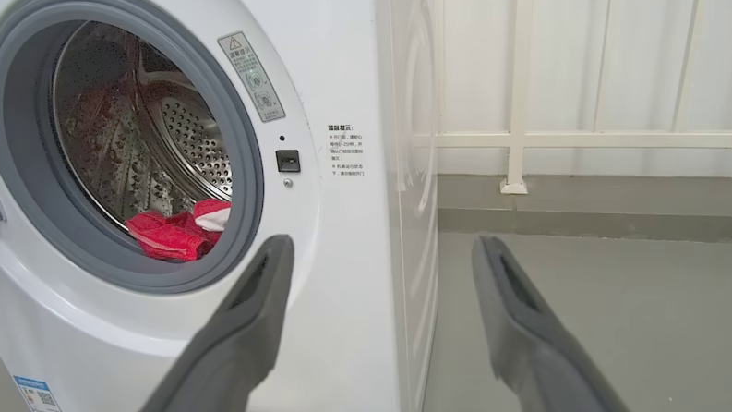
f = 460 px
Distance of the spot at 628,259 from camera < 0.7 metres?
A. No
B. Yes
A

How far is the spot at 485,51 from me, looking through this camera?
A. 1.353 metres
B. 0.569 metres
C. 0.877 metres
A

